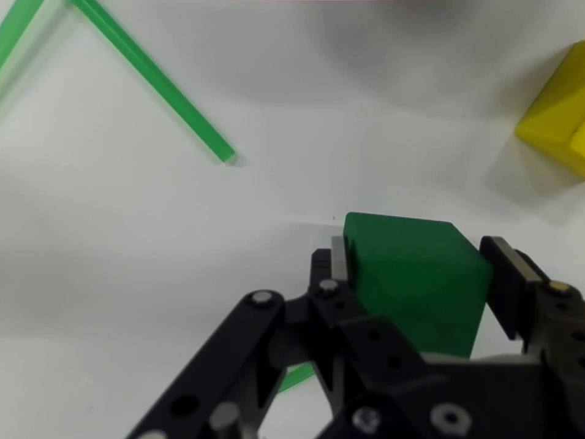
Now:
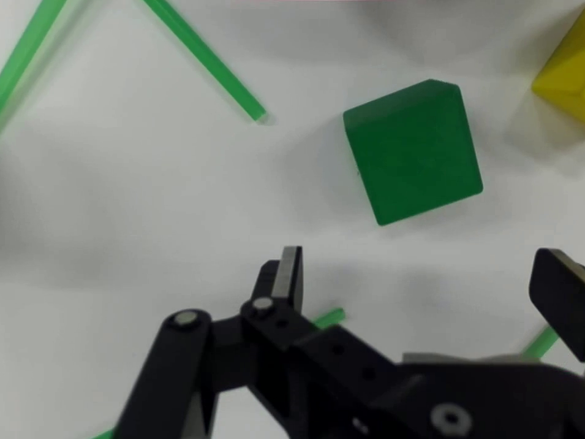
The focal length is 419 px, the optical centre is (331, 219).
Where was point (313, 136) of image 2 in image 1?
[285, 177]
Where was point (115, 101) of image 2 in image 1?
[75, 138]
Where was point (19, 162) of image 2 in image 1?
out of view
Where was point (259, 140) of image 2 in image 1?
[228, 180]
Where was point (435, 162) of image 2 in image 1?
moved
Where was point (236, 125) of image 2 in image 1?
[204, 165]
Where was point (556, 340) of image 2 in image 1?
hidden
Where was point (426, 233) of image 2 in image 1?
hidden
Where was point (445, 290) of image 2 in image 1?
hidden
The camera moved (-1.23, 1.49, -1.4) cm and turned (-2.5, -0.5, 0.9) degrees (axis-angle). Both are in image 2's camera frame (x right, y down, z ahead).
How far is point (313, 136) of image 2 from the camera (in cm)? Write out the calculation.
Match in image 1: (285, 177)
Lens distortion: small
Without the rotation = (285, 177) rotated by (2.5, 0.5, -0.9) degrees = (288, 159)
Parallax in x = 288 - 313 = -25 px
Pixels from centre = 288 - 331 = -43 px
Depth = (focal length * move right - pixels from centre * move ahead) / parallax = (419 * (-1.23) - (-43) * (-1.4)) / (-25) = (-515.37 - 60.2) / (-25) = -575.57 / (-25) = 23.0 cm
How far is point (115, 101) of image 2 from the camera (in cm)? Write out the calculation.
Match in image 1: (75, 138)
Lens distortion: small
Without the rotation = (75, 138) rotated by (2.5, 0.5, -0.9) degrees = (76, 123)
Parallax in x = 76 - 115 = -39 px
Pixels from centre = 76 - 331 = -255 px
Depth = (focal length * move right - pixels from centre * move ahead) / parallax = (419 * (-1.23) - (-255) * (-1.4)) / (-39) = (-515.37 - 357) / (-39) = -872.37 / (-39) = 22.4 cm
